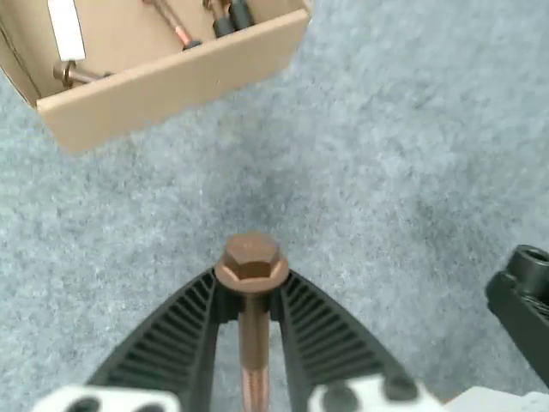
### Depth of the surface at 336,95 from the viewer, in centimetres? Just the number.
34.5

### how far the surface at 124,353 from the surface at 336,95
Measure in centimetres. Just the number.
30.4

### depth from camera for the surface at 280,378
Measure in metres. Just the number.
0.272

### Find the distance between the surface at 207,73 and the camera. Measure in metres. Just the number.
0.271

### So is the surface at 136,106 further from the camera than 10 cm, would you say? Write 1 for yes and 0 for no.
1

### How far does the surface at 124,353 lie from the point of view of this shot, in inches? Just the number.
3.3

